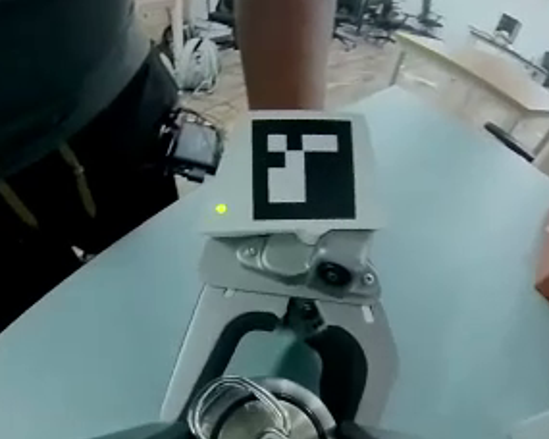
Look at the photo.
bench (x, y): (461,324)
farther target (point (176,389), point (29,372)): point (29,372)
